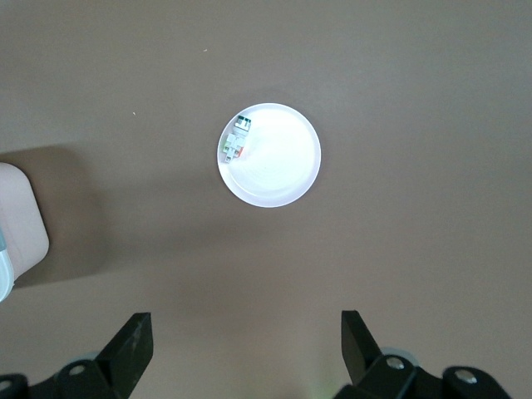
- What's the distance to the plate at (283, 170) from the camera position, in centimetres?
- 59.1 cm
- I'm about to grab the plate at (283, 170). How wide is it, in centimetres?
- 18.5 cm
